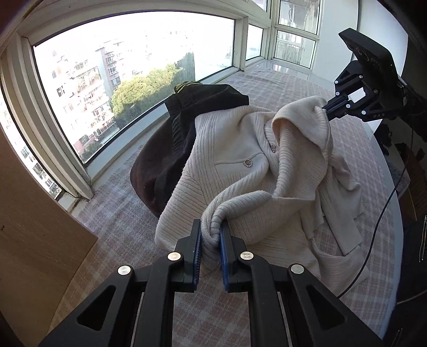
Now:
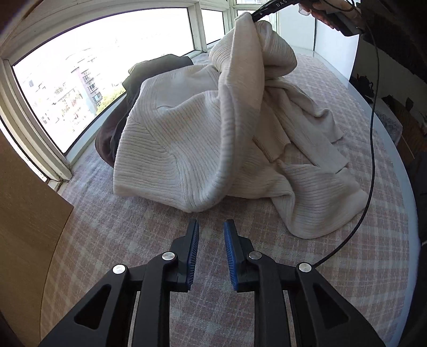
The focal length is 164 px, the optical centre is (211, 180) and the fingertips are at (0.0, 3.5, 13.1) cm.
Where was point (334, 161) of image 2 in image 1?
[352, 239]
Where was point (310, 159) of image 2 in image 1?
[335, 237]
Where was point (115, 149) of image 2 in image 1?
[165, 202]
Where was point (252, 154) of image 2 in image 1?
[296, 233]
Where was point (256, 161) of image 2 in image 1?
[299, 243]
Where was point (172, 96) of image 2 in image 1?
[228, 150]
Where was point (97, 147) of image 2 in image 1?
[134, 183]
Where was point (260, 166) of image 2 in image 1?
[301, 248]
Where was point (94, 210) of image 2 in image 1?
[127, 252]
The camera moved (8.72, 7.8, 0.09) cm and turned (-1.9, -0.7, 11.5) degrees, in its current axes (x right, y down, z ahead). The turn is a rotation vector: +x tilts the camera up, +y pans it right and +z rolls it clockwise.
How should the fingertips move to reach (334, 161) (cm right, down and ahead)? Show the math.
Match in image 1: (352, 239)
Lens distortion: too large to triangulate
Estimated depth ~ 20.5 cm
Right of the camera ~ 19.6 cm
Down from the camera ~ -3.1 cm
From the fingertips = (right, down, depth) - fingertips = (19.6, -3.1, 20.5) - (0.0, 3.5, 13.1) = (19.6, -6.6, 7.4) cm
Between the fingers? no
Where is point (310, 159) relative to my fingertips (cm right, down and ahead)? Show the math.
Match in image 1: (335, 237)
Lens distortion: too large to triangulate
Estimated depth ~ 20.6 cm
Right of the camera ~ 14.5 cm
Down from the camera ~ -3.1 cm
From the fingertips = (right, down, depth) - fingertips = (14.5, -3.1, 20.6) - (0.0, 3.5, 13.1) = (14.5, -6.6, 7.5) cm
Between the fingers? no
